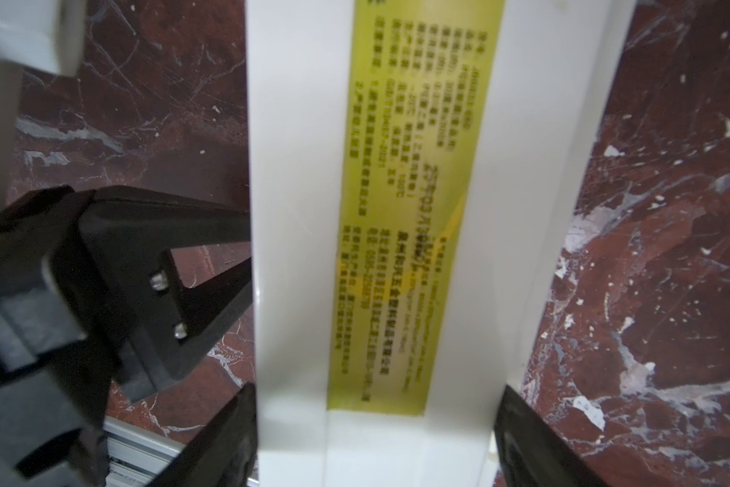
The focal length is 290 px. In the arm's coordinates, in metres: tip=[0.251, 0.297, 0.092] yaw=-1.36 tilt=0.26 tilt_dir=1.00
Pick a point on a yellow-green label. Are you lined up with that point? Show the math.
Yellow-green label: pixel (427, 16)
Where the gripper would land: (376, 394)
Gap right in the picture ≈ 0.011 m
Gap up in the picture ≈ 0.099 m
Picture right, in the arm's axes = (cos(yaw), sin(yaw)) = (cos(-1.36), sin(-1.36)) = (0.209, -0.978)
Picture up, in the arm's axes = (-sin(yaw), cos(yaw)) = (0.978, 0.209)
Move = gap right × picture right + gap up × picture up = 0.011 × (0.209, -0.978) + 0.099 × (0.978, 0.209) = (0.099, 0.010) m
Goal = tip + move = (0.251, 0.297) + (0.099, 0.010) = (0.350, 0.307) m
Length of the move = √(0.099² + 0.010²) = 0.100 m
Lined up (within 0.02 m)? 0.100 ≥ 0.02, so no
